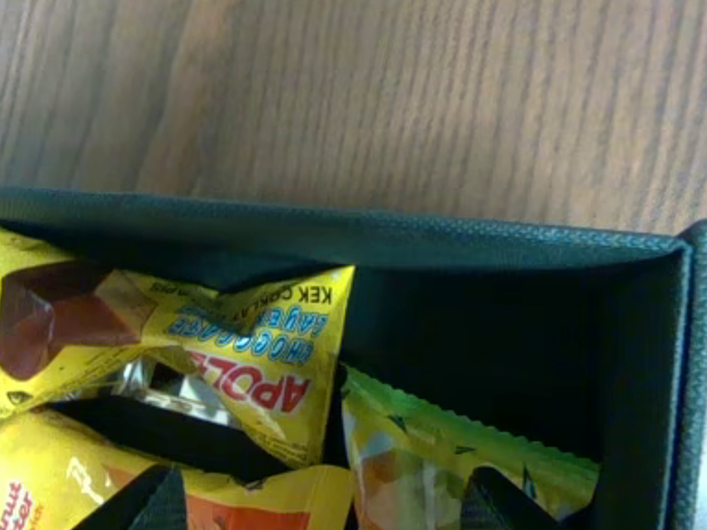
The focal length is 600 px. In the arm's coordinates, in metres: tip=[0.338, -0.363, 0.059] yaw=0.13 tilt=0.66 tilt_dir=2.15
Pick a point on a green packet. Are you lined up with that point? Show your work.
Green packet: pixel (416, 444)
Spot straight below the gripper: (362, 465)
Offset right in the picture ~ 0.011 m
Offset up in the picture ~ 0.005 m
Picture right, in the arm's axes = (cos(yaw), sin(yaw)) = (cos(0.13), sin(0.13)) = (0.992, 0.130)
Picture up, in the arm's axes = (-sin(yaw), cos(yaw)) = (-0.130, 0.992)
Move = offset right * picture right + offset up * picture up = 0.011 * (0.992, 0.130) + 0.005 * (-0.130, 0.992) = (0.010, 0.006) m
New position = tip + move = (0.338, -0.363) + (0.010, 0.006) = (0.348, -0.357) m
Length of the move = sqrt(0.010**2 + 0.006**2) = 0.012 m
Lined up (within 0.02 m)? 0.012 < 0.02, so yes
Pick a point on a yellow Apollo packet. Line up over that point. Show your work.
Yellow Apollo packet: pixel (54, 318)
Spot straight below the gripper: (362, 465)
Offset right in the picture ~ -0.074 m
Offset up in the picture ~ 0.031 m
Picture right, in the arm's axes = (cos(yaw), sin(yaw)) = (cos(0.13), sin(0.13)) = (0.992, 0.130)
Picture up, in the arm's axes = (-sin(yaw), cos(yaw)) = (-0.130, 0.992)
Move = offset right * picture right + offset up * picture up = -0.074 * (0.992, 0.130) + 0.031 * (-0.130, 0.992) = (-0.077, 0.021) m
New position = tip + move = (0.338, -0.363) + (-0.077, 0.021) = (0.261, -0.342) m
Length of the move = sqrt((-0.077)**2 + 0.021**2) = 0.080 m
Lined up already (within 0.02 m)? 0.080 >= 0.02, so no
